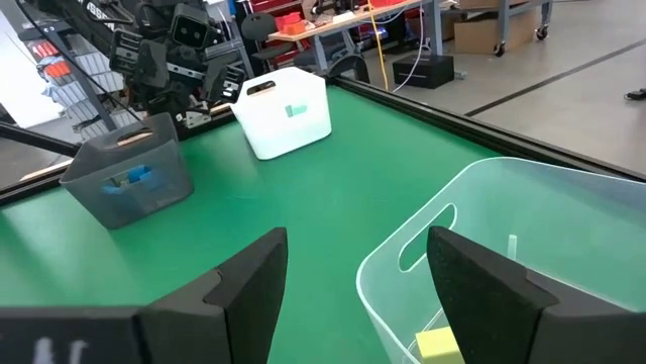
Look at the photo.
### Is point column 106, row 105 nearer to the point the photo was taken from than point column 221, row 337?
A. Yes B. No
B

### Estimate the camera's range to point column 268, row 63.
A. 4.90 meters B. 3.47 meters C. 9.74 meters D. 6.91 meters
B

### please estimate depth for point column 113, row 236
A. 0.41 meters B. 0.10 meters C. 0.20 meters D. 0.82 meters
A

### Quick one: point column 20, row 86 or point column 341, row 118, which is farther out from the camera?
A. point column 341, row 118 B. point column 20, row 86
B

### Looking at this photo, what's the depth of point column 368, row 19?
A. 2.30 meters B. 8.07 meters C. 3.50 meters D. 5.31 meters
A

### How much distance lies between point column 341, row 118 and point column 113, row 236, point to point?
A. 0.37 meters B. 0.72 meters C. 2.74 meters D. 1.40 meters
A

